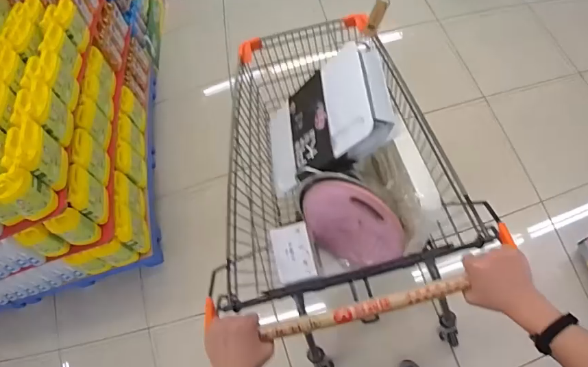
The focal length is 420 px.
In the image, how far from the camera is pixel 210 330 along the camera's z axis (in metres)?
0.608

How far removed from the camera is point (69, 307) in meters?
1.977

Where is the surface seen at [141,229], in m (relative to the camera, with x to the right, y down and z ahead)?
(-0.656, 0.191, 1.701)

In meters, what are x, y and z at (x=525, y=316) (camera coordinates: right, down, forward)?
(0.302, 0.185, 0.484)

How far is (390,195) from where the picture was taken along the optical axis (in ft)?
3.503

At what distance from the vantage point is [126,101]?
182.3cm

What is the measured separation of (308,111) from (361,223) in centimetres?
34.4

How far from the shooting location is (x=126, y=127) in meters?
1.797

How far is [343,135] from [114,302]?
148.8cm

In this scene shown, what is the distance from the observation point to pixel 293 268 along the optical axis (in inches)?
42.72

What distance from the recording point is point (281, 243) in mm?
1099

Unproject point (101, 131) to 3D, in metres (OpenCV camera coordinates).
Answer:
(-0.781, -0.195, 1.546)

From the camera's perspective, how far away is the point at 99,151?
1511 millimetres

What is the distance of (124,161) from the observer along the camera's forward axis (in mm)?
1714
